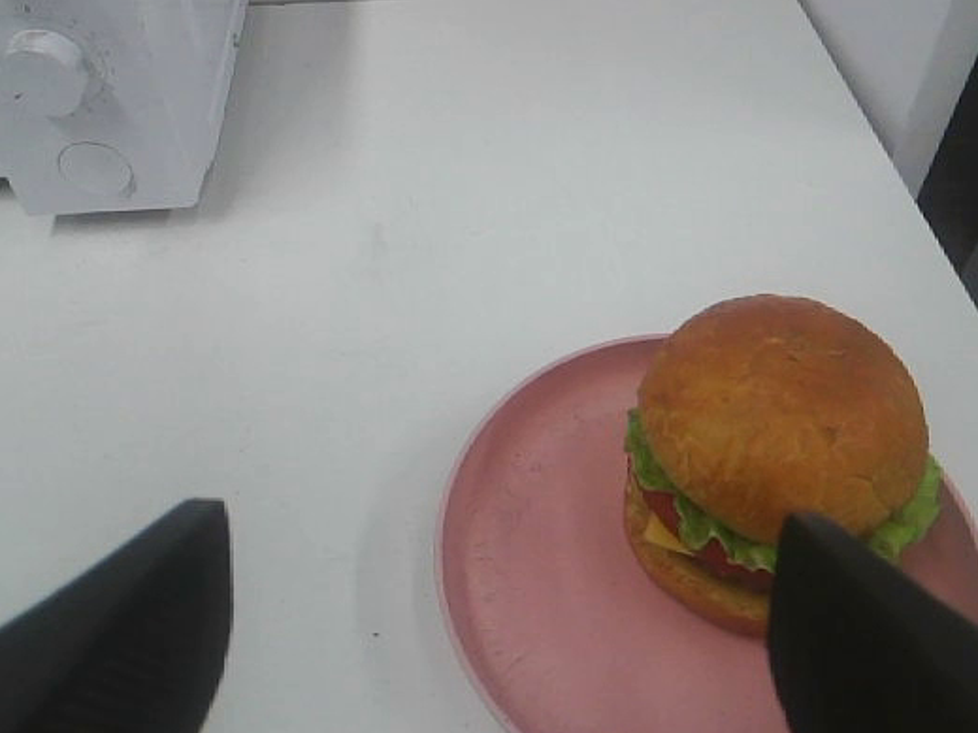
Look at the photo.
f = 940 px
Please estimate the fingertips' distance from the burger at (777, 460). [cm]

20.7 centimeters

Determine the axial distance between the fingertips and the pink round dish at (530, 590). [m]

0.203 meters

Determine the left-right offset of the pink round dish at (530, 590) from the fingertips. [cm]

1.2 centimeters to the right

